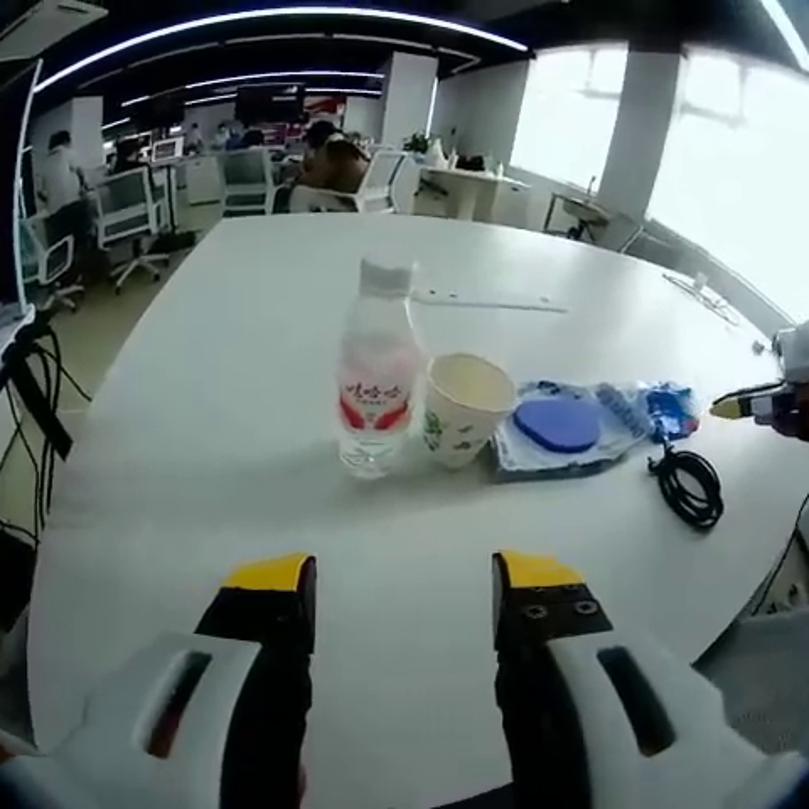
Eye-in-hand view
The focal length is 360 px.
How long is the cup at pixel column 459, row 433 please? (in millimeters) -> roughly 92 mm
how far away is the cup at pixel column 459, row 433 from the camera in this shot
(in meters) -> roughly 0.269 m
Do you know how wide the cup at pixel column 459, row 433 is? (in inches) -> roughly 2.5 in
